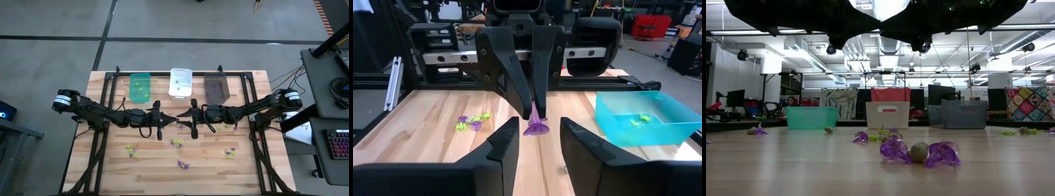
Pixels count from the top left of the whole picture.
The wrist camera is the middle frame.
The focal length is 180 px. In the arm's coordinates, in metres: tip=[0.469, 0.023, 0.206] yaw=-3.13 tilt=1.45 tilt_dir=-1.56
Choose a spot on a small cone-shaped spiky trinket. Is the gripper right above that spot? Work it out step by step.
Small cone-shaped spiky trinket: pixel (536, 127)
Going straight down, the gripper lands at: (543, 126)
Error right in the image ≈ -0.006 m
Error up in the image ≈ -0.006 m
Image right, in the arm's axes = (cos(yaw), sin(yaw)) = (cos(-3.13), sin(-3.13)) = (-1.000, -0.012)
Image up, in the arm's axes = (-sin(yaw), cos(yaw)) = (0.012, -1.000)
Move = error right * image right + error up * image up = -0.006 * (-1.000, -0.012) + (-0.006) * (0.012, -1.000) = (0.006, 0.006) m
New position = tip + move = (0.469, 0.023) + (0.006, 0.006) = (0.475, 0.029) m
Length of the move = sqrt(0.006^2 + 0.006^2) = 0.008 m
Lined up (within 0.02 m)? 0.008 < 0.02, so yes
